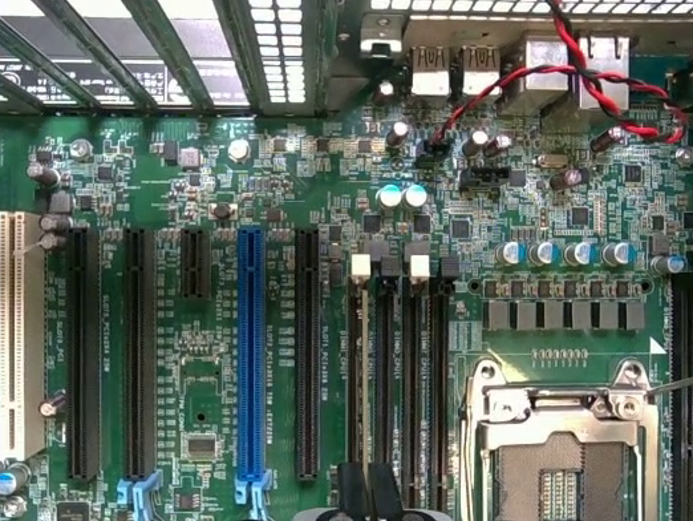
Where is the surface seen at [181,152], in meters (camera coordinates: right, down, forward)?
(-0.062, -0.041, 0.195)

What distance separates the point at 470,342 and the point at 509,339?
1.5 centimetres

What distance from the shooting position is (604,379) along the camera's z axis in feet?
0.66

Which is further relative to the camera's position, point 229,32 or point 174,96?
point 174,96

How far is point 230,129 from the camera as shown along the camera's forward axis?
0.20m

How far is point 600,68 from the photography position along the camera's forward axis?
0.18 metres

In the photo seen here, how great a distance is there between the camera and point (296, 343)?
193 mm

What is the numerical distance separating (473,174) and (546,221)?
0.112 ft

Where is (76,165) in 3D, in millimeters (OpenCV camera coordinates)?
(-101, -35, 192)

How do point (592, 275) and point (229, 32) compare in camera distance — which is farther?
point (592, 275)

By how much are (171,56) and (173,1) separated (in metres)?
0.07

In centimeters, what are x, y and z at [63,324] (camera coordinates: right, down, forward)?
(-10.5, 2.4, 18.8)

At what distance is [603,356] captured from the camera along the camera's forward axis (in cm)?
20.2

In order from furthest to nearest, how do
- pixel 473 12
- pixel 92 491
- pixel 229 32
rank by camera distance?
pixel 92 491 → pixel 473 12 → pixel 229 32

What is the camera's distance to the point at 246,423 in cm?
18.5

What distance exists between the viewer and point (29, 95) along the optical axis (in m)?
0.17

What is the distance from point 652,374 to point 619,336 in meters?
0.02

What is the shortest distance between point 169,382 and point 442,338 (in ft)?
0.34

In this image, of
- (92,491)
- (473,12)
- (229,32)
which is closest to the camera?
(229,32)

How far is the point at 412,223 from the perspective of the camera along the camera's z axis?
0.20 metres

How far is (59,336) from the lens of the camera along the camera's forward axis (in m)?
0.19

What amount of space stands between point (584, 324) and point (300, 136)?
12.8cm

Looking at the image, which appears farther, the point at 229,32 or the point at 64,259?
the point at 64,259
